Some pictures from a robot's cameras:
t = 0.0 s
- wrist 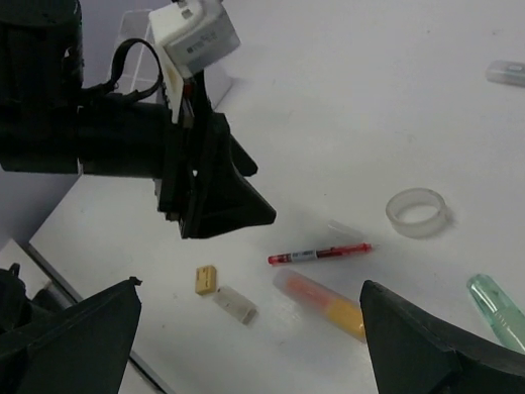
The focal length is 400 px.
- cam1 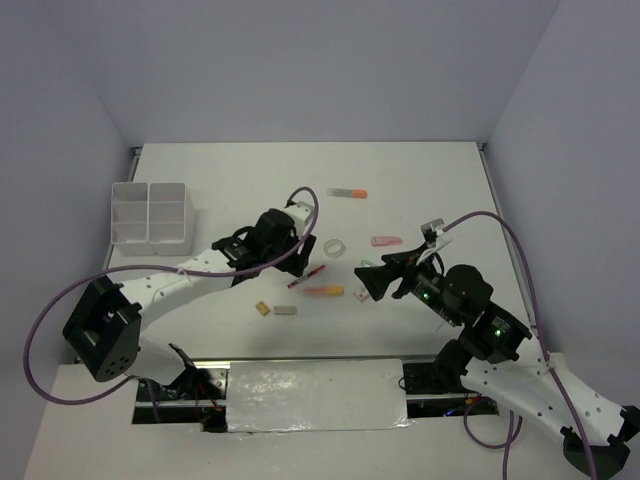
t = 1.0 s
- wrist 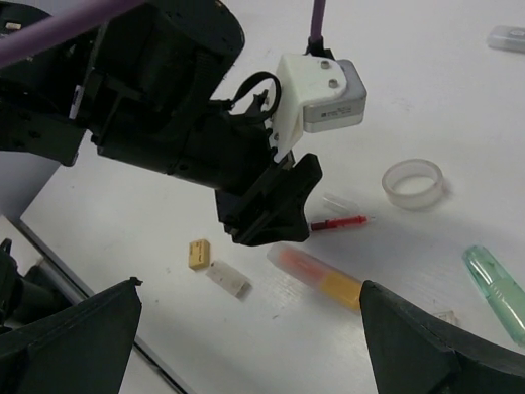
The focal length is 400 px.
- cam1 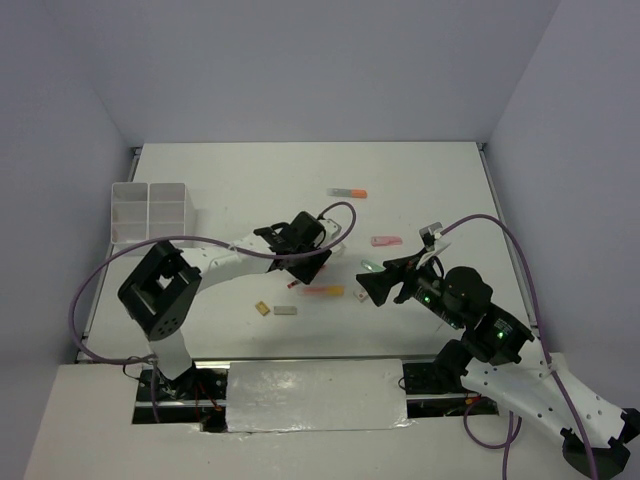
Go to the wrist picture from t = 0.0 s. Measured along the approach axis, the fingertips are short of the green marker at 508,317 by 7 centimetres.
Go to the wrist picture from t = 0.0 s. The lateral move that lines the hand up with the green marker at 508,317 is 20 centimetres right.
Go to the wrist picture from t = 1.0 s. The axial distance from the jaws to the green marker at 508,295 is 8 centimetres.
